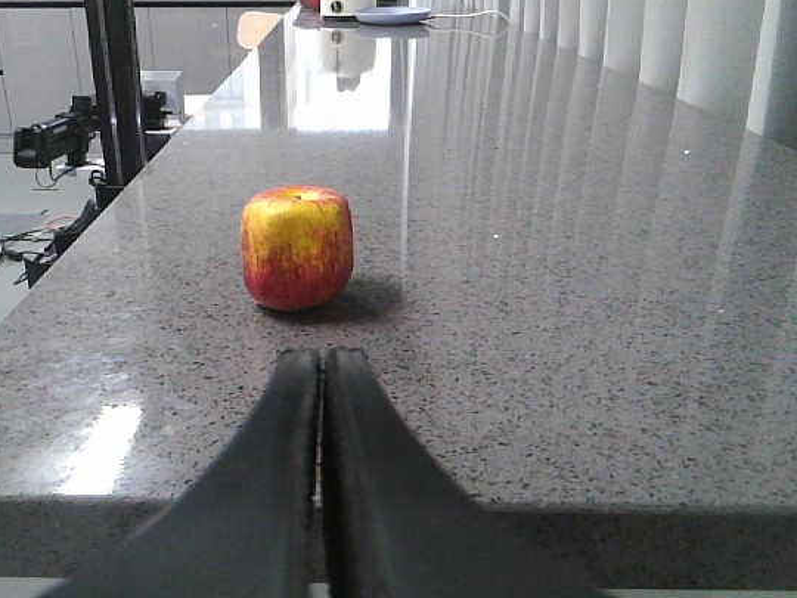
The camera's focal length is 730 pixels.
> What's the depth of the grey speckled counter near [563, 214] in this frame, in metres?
It's about 0.578 metres away.
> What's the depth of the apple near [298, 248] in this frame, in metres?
It's about 0.403 metres away.
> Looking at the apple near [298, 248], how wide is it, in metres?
Probably around 0.064 metres.
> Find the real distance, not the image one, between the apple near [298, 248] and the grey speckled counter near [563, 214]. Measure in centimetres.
Straight line: 26.9 centimetres.
